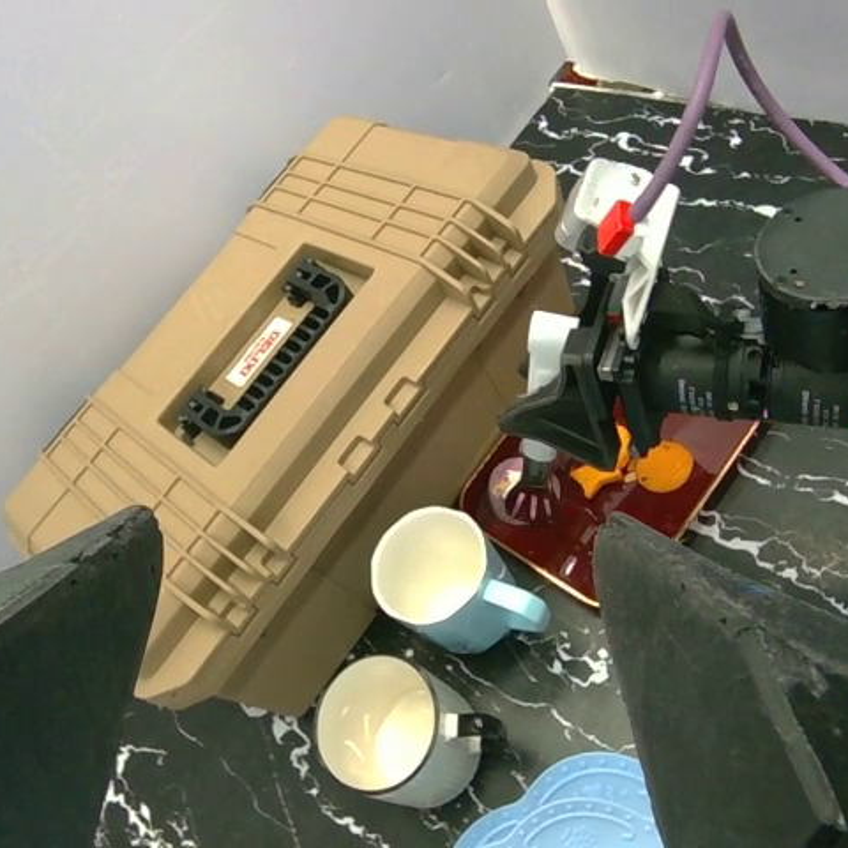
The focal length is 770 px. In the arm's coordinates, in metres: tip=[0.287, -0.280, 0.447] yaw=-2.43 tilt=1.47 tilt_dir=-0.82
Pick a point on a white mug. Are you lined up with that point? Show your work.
White mug: pixel (403, 734)
Where the gripper would land if lowered vertically: (590, 739)
Error right in the picture ≈ -0.135 m
Error up in the picture ≈ 0.038 m
Picture right, in the arm's axes = (cos(yaw), sin(yaw)) = (cos(-2.43), sin(-2.43)) = (-0.757, -0.653)
Picture up, in the arm's axes = (-sin(yaw), cos(yaw)) = (0.653, -0.757)
Move = error right * picture right + error up * picture up = -0.135 * (-0.757, -0.653) + 0.038 * (0.653, -0.757) = (0.127, 0.059) m
Goal = tip + move = (0.287, -0.280) + (0.127, 0.059) = (0.414, -0.221) m
Length of the move = sqrt(0.127^2 + 0.059^2) = 0.140 m
Lined up (within 0.02 m)? 0.140 >= 0.02, so no
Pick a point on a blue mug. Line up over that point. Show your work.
Blue mug: pixel (446, 587)
Where the gripper would land if lowered vertically: (590, 739)
Error right in the picture ≈ -0.097 m
Error up in the picture ≈ 0.123 m
Picture right, in the arm's axes = (cos(yaw), sin(yaw)) = (cos(-2.43), sin(-2.43)) = (-0.757, -0.653)
Picture up, in the arm's axes = (-sin(yaw), cos(yaw)) = (0.653, -0.757)
Move = error right * picture right + error up * picture up = -0.097 * (-0.757, -0.653) + 0.123 * (0.653, -0.757) = (0.154, -0.030) m
Goal = tip + move = (0.287, -0.280) + (0.154, -0.030) = (0.441, -0.310) m
Length of the move = sqrt(0.154^2 + (-0.030)^2) = 0.157 m
Lined up before the move (within 0.02 m)? 0.157 >= 0.02, so no
